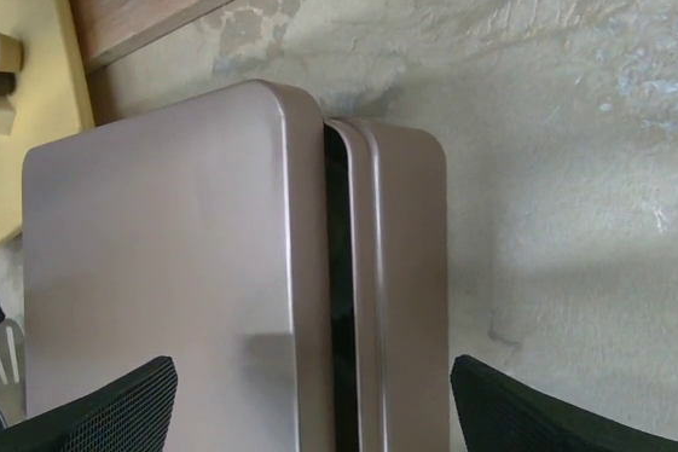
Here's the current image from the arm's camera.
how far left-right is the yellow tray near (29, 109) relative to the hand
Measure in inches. 7.6 to the left
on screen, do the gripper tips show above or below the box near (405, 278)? below
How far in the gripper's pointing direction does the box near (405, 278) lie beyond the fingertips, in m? 0.033
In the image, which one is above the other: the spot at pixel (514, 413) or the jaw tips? the jaw tips
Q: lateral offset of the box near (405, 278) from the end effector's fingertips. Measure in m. 0.030 to the right
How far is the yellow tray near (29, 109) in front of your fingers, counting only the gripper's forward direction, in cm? 23.7
